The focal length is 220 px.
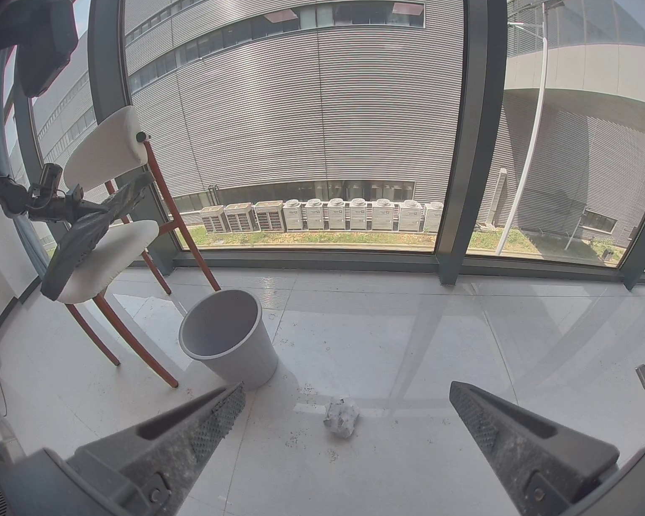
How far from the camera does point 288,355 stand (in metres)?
0.676

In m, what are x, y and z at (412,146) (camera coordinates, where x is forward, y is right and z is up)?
(0.738, 0.325, 0.425)

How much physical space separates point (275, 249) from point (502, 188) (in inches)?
42.82

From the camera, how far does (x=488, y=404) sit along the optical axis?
56 mm

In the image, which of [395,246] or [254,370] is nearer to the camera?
[254,370]

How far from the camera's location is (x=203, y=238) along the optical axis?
3.797ft

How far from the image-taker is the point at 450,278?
0.834 metres

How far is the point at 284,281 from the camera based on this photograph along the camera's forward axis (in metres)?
0.988

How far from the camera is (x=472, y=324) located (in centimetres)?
67.1

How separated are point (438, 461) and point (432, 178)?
94.1cm

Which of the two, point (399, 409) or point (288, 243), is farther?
point (288, 243)

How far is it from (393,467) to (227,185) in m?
1.190

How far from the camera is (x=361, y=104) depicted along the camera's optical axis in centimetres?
69.7

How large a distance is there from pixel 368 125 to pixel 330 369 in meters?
0.848

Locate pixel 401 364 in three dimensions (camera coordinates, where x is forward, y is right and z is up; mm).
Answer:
(598, 239, -327)

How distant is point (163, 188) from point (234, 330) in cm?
51.9

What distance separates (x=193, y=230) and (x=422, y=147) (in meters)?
1.182

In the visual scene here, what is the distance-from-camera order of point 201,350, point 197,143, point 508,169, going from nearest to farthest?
point 201,350 < point 508,169 < point 197,143

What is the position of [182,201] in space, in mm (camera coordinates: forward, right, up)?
(1049, -731, 306)

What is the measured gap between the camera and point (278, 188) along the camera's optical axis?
936mm

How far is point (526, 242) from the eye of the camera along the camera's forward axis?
2.672 feet

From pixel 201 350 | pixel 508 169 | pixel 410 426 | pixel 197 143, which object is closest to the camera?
pixel 410 426

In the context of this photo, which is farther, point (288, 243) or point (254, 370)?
point (288, 243)
